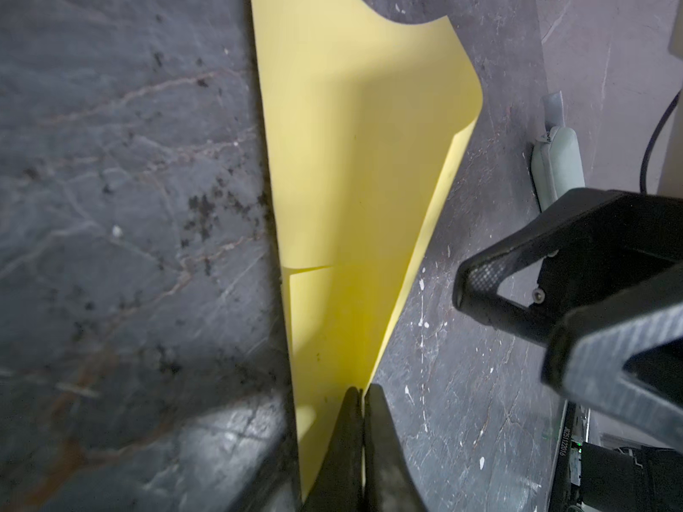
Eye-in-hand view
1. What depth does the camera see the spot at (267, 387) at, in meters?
Maybe 0.089 m.
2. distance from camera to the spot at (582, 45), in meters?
I'd estimate 0.437 m.
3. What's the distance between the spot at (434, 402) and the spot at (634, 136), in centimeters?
Estimated: 58.3 cm.
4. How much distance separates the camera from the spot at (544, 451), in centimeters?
It's 29.7 cm away.
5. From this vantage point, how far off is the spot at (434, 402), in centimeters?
That's 15.2 cm.
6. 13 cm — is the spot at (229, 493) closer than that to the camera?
Yes.
